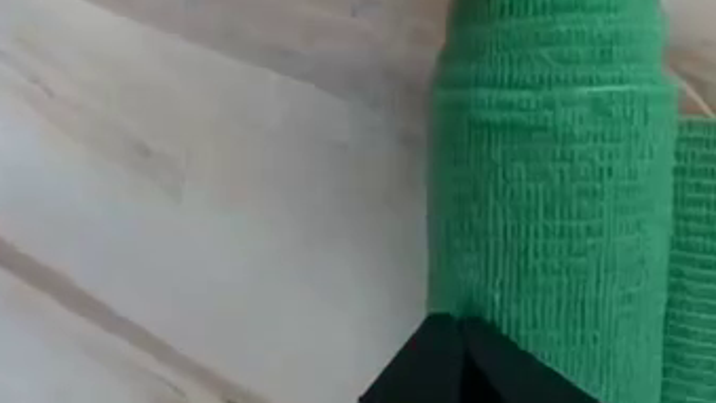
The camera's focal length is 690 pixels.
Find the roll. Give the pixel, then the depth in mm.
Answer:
column 552, row 203, 101 millimetres
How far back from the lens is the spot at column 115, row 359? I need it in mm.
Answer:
200
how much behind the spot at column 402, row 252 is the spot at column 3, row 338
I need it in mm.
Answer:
68
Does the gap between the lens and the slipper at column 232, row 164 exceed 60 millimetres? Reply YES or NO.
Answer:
No slipper in view
